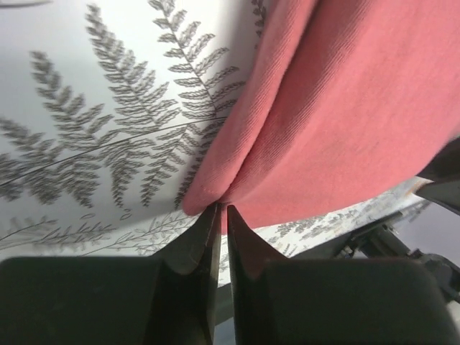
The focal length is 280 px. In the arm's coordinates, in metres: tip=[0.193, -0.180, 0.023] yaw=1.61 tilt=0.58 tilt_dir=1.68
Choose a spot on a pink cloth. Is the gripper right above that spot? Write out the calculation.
Pink cloth: at (339, 59)
Going straight down, the gripper lands at: (221, 209)
Error right in the picture ~ 0.035 m
Error up in the picture ~ 0.080 m
Picture right, in the arm's axes = (cos(yaw), sin(yaw)) = (cos(1.61), sin(1.61)) = (-0.039, 0.999)
Picture up, in the arm's axes = (-sin(yaw), cos(yaw)) = (-0.999, -0.039)
Move = error right * picture right + error up * picture up = 0.035 * (-0.039, 0.999) + 0.080 * (-0.999, -0.039) = (-0.081, 0.032) m
New position = tip + move = (0.193, -0.180) + (-0.081, 0.032) = (0.112, -0.148) m
Distance to move = sqrt((-0.081)**2 + 0.032**2) = 0.087 m
Lined up (within 0.02 m)? 0.087 >= 0.02, so no
